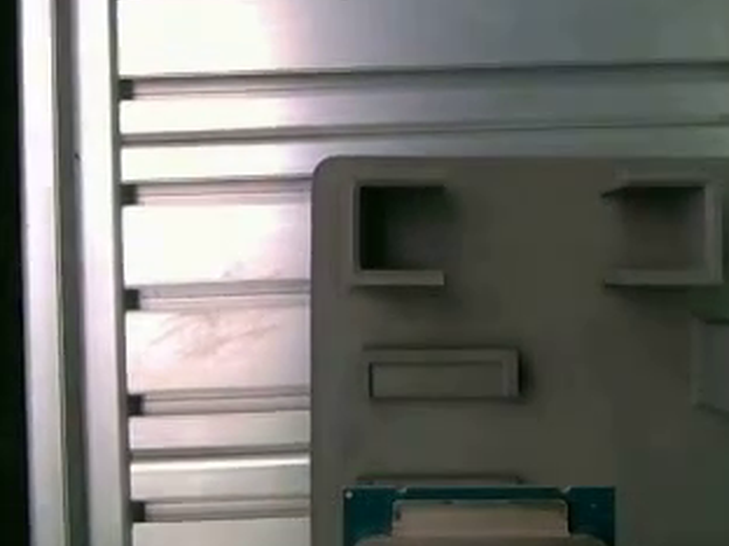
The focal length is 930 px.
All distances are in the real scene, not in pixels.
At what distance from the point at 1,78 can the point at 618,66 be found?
102.2cm

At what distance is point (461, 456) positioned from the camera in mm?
343

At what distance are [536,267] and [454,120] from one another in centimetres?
6.4

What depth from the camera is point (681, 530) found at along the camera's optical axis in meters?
0.342

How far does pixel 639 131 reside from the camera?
347 mm

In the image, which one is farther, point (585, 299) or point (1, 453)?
point (1, 453)

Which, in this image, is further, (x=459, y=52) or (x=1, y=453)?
(x=1, y=453)

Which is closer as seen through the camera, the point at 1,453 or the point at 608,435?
the point at 608,435

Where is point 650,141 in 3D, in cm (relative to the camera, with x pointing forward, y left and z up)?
(34.7, -11.0, 5.1)

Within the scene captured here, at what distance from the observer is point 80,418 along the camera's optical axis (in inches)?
14.12

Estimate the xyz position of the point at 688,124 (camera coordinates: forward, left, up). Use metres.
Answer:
(0.347, -0.124, 0.057)

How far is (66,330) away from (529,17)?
211 mm

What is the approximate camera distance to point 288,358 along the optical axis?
0.354 meters

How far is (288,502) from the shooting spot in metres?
0.354

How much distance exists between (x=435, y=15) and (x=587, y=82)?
0.064m

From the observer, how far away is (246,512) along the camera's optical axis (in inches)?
13.98

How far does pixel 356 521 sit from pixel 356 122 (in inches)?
8.65

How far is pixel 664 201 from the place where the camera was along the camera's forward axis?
1.109ft

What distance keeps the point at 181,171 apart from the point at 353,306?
0.275 ft

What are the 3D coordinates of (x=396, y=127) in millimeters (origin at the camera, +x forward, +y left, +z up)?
(352, -12, 56)

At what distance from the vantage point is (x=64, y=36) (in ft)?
1.167
